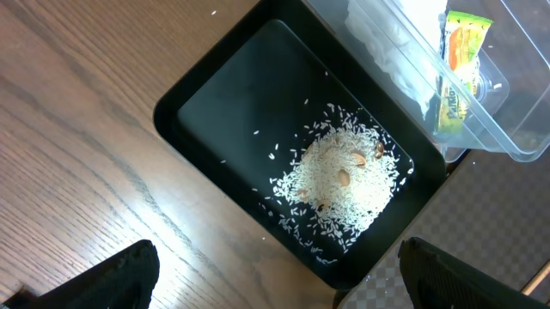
How distant is the black tray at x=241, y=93 from the gripper fingertips?
A: 12 centimetres
B: 23 centimetres
-> B
